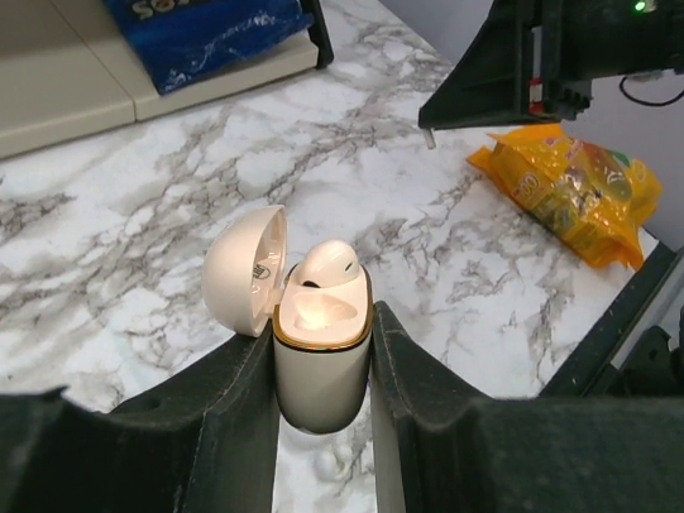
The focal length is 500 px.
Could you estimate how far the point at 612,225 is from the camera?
1.714 feet

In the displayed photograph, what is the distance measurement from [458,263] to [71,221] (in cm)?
35.4

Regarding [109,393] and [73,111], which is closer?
[109,393]

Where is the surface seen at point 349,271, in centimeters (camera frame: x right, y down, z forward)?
(0.2, 0.4, 12.9)

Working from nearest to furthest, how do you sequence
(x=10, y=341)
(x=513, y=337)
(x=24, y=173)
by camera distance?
(x=10, y=341) < (x=24, y=173) < (x=513, y=337)

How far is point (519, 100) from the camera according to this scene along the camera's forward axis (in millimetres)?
287

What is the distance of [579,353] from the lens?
484mm

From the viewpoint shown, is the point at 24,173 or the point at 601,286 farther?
the point at 601,286

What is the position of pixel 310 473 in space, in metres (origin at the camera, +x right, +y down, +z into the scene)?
(-0.022, 0.152, 0.347)

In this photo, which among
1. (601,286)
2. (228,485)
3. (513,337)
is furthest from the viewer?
(601,286)

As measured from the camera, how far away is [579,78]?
29.0 centimetres

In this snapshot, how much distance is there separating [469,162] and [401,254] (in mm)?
189

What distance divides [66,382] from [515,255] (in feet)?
1.419

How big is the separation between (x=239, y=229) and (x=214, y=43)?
44.1 centimetres

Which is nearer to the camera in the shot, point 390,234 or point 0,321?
point 0,321

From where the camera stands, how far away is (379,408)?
99 millimetres

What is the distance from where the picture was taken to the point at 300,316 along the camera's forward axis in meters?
0.114

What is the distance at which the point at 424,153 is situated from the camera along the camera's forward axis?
1.931ft

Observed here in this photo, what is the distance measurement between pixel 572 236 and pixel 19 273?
1.746 feet

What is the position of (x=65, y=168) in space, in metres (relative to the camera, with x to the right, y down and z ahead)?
(-0.239, -0.076, 0.427)

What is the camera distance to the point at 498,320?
0.476 metres

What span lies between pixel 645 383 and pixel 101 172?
52.4 cm

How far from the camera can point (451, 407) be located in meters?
0.074
